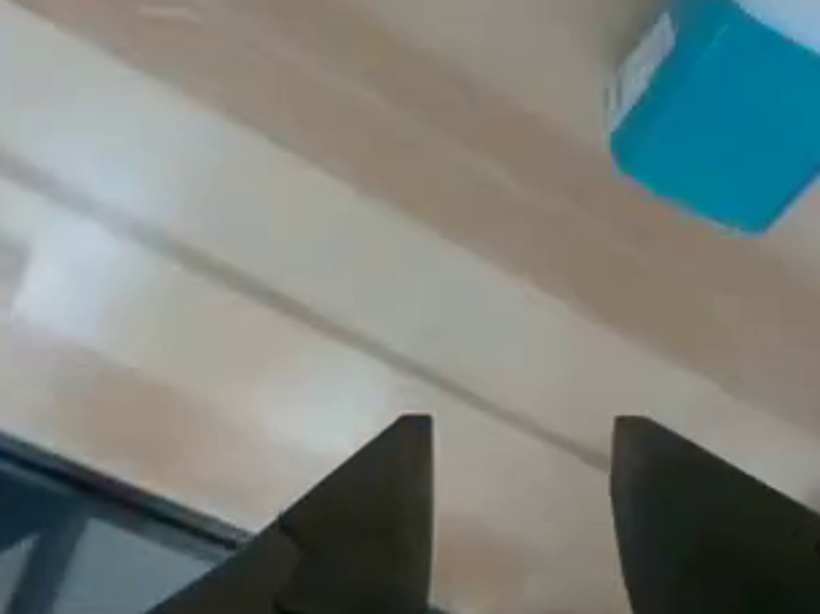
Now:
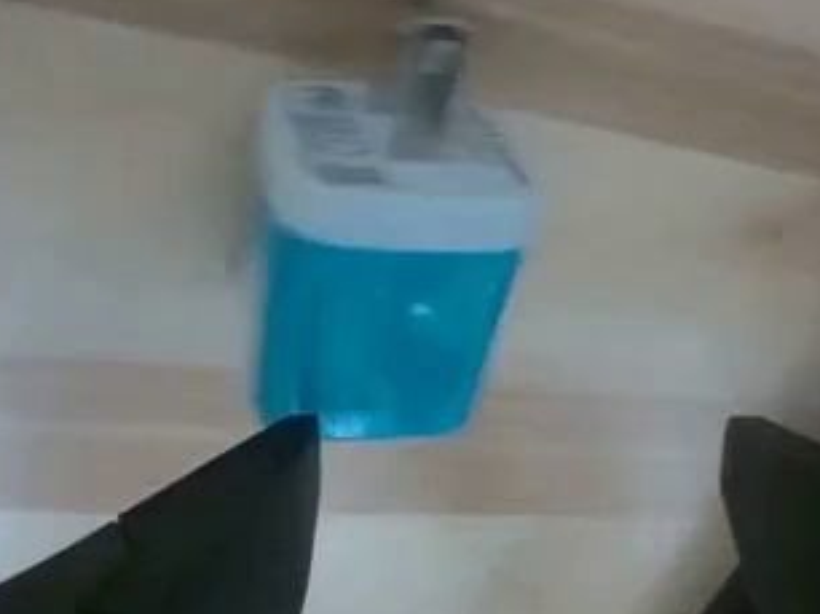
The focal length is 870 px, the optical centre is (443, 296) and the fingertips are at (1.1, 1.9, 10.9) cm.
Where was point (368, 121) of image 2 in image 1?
out of view
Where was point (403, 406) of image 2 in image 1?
[722, 191]
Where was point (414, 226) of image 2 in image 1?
out of view
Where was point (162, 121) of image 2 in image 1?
out of view
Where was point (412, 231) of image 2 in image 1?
out of view
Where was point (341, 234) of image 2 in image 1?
[769, 13]
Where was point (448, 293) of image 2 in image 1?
out of view
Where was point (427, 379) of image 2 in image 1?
[757, 177]
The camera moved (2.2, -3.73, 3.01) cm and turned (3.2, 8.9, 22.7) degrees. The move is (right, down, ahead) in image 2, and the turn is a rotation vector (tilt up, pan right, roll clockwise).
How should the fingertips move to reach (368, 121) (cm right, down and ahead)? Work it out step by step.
In image 1: out of view, so can't triangulate
Depth by eye ≈ 11.2 cm
Right of the camera = (x - centre x) × depth / focal length = (368 - 443) × 11.2 / 870 = -1.0 cm
Down from the camera = (y - centre y) × depth / focal length = (121 - 296) × 11.2 / 870 = -2.3 cm
Offset = (right, down, depth) - fingertips = (-1.0, -2.3, 11.2) - (1.1, 1.9, 10.9) = (-2.1, -4.2, 0.3) cm
Between the fingers? no
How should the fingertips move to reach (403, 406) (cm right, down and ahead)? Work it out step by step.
In image 1: (722, 191)
Lens distortion: small
Corrected for the turn = (722, 191) rotated by (-3.2, -8.9, -22.7) degrees = (531, 172)
Parallax in y = 172 - 406 = -234 px
Pixels from centre = 172 - 296 = -124 px
Depth = (focal length × move down - pixels from centre × move ahead) / parallax = (870 × (-3.73) - (-124) × 3.01) / (-234) = (-3245.1 - (-373.24)) / (-234) = -2871.86 / (-234) = 12.3 cm
Right of the camera = (x - centre x) × depth / focal length = (403 - 443) × 12.3 / 870 = -0.6 cm
Down from the camera = (y - centre y) × depth / focal length = (406 - 296) × 12.3 / 870 = 1.6 cm
Offset = (right, down, depth) - fingertips = (-0.6, 1.6, 12.3) - (1.1, 1.9, 10.9) = (-1.7, -0.3, 1.4) cm
Between the fingers? maybe
